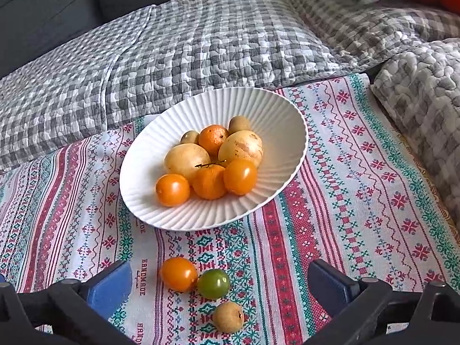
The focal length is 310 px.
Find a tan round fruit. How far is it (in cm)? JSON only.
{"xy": [183, 159], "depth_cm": 32.1}
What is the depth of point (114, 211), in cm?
35.4
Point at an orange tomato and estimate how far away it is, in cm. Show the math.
Location: (171, 187)
Edge pixels: (156, 194), (189, 184)
Span in the image = sqrt((189 - 156)**2 + (194 - 184)**2) = 34 px
True span ~ 3.3 cm
Depth = focal length * true span / span in the image = 310 * 3.3 / 34 = 30.1 cm
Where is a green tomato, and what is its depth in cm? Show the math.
Location: (213, 282)
Edge pixels: (197, 284), (229, 284)
Span in the image = 229 - 197 = 32 px
True span ~ 2.8 cm
Depth = focal length * true span / span in the image = 310 * 2.8 / 32 = 27.1 cm
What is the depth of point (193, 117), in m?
0.39
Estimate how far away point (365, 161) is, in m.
0.30
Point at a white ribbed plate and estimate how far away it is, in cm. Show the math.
Location: (276, 121)
Edge pixels: (122, 196), (303, 120)
Span in the image = sqrt((303 - 122)**2 + (196 - 120)**2) = 196 px
True span ~ 20.7 cm
Depth = focal length * true span / span in the image = 310 * 20.7 / 196 = 32.7 cm
